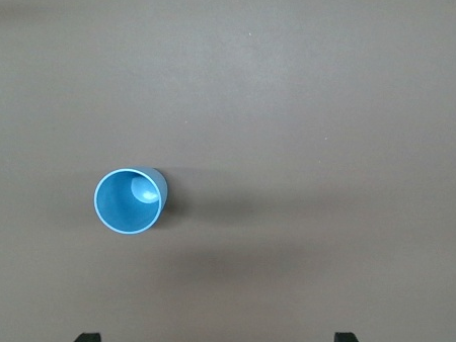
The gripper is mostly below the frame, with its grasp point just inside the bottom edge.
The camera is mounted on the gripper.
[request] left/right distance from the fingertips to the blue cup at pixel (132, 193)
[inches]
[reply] Roughly 5.6 in left.
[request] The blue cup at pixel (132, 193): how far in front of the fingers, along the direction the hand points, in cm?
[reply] Approximately 37.5 cm.
